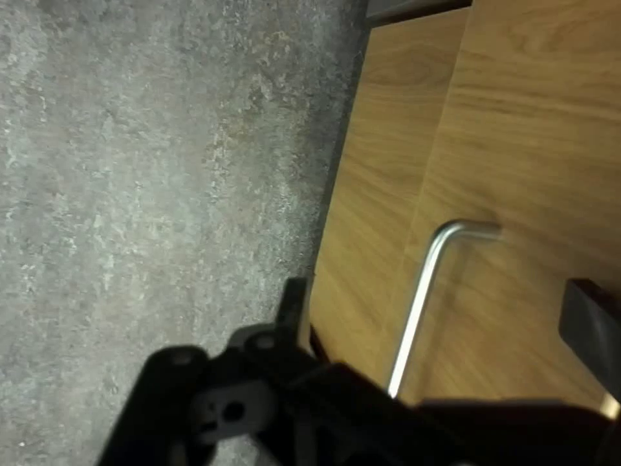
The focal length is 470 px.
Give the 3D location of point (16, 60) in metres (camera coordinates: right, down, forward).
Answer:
(-0.455, -0.268, 0.771)

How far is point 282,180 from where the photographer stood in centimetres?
94.2

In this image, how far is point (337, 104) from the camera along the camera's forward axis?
36.35 inches

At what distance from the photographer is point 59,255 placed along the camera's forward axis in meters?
0.876

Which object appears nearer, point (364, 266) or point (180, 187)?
point (364, 266)

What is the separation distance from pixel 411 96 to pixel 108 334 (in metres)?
0.720

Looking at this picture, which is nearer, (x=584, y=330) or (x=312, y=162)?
(x=584, y=330)

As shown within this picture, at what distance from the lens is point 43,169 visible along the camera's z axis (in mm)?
827

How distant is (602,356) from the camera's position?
0.429 ft

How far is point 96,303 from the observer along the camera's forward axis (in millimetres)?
920

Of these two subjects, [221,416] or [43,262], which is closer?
[221,416]

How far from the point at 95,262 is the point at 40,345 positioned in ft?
0.629

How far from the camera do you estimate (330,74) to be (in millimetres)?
902

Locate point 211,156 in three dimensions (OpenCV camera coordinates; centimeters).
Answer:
(-18.1, -14.0, 89.1)

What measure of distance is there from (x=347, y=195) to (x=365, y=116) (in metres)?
0.133

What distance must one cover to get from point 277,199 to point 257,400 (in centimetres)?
84.3

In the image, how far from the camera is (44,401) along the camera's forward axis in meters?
0.956

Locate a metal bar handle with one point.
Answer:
[419,310]
